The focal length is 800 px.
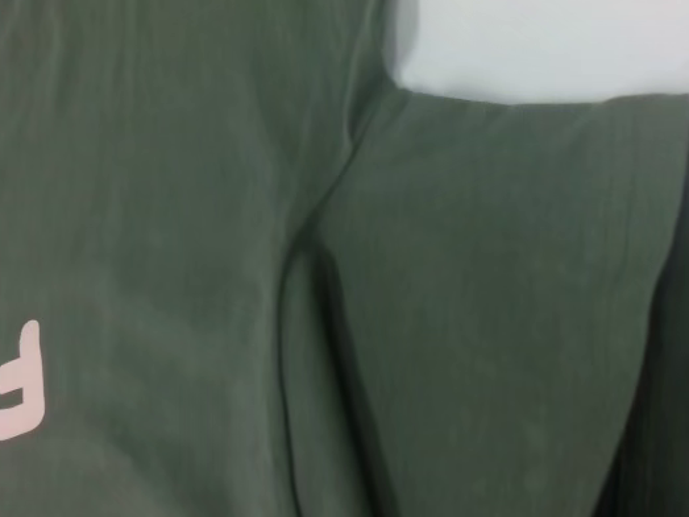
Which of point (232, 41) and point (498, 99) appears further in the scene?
point (232, 41)

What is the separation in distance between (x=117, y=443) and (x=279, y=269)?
9.7 centimetres

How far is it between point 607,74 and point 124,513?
22.0 centimetres

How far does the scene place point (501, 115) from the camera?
0.240 m

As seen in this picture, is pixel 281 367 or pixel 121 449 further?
pixel 121 449

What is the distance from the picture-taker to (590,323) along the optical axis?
212mm

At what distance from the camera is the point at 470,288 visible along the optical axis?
0.232m

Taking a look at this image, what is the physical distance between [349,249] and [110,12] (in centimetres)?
17.8

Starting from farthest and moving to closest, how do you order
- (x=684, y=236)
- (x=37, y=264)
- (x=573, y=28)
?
(x=37, y=264)
(x=573, y=28)
(x=684, y=236)

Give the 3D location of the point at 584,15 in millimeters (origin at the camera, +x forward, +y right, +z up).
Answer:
(234, 69, 70)

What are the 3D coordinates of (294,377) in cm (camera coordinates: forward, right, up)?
(24.9, -1.6, -3.7)

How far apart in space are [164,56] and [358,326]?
0.152 m

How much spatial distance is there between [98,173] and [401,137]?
0.146m

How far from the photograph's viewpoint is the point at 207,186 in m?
0.297

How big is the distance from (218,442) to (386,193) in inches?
4.03

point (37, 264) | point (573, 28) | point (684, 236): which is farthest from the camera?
point (37, 264)

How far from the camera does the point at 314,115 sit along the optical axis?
0.893ft

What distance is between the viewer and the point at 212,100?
0.305m

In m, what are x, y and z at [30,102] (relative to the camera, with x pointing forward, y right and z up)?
(0.372, -0.144, 0.071)

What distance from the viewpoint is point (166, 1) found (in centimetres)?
33.4

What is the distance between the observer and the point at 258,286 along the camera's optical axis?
0.891 ft

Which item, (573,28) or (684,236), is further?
(573,28)

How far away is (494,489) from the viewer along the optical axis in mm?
216
